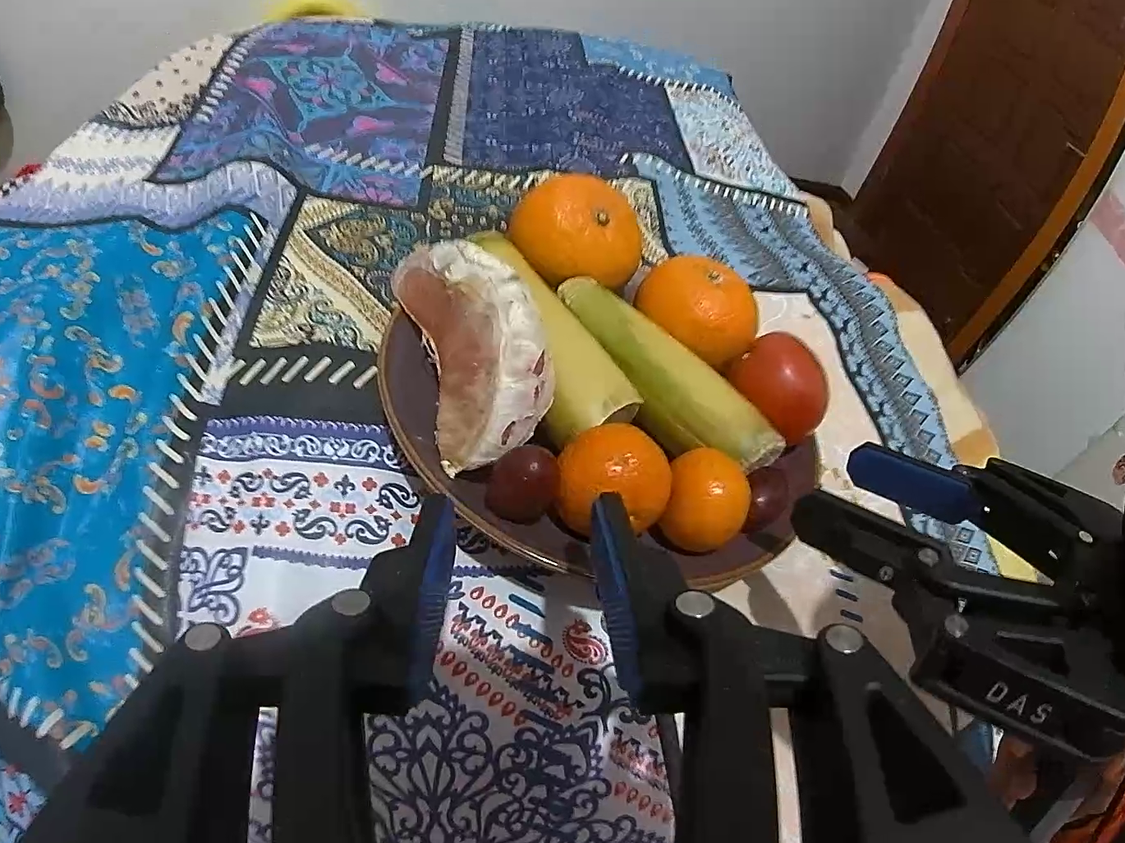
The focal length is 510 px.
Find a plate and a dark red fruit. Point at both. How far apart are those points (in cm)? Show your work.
Plate: pixel (401, 393), depth: about 17.4 cm
Dark red fruit: pixel (522, 483), depth: about 14.5 cm
Offset in the image plane: about 5.0 cm
Depth offset = 17.4 - 14.5 = 2.9 cm
Distance = sqrt(offset in the image plane^2 + depth offset^2) = sqrt(5.0^2 + 2.9^2) = 5.8 cm
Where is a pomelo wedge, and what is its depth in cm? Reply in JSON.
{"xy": [480, 359], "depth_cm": 15.9}
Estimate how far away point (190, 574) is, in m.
0.14
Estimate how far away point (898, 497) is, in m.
0.15
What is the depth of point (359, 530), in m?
0.16
